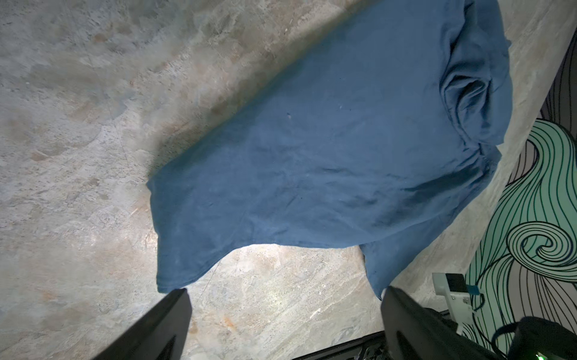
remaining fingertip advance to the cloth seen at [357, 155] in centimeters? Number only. 17.5
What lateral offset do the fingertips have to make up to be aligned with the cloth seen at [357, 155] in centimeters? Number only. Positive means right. 9.0
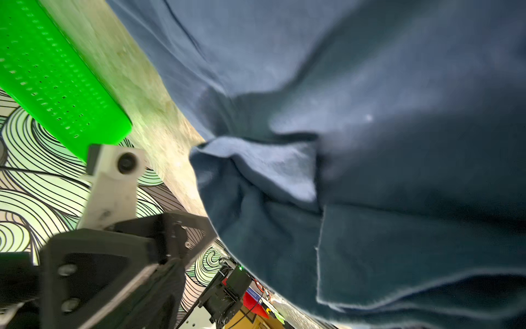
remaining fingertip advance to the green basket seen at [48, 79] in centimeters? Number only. 22.5
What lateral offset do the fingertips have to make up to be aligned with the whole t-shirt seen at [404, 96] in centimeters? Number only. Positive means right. 4.4
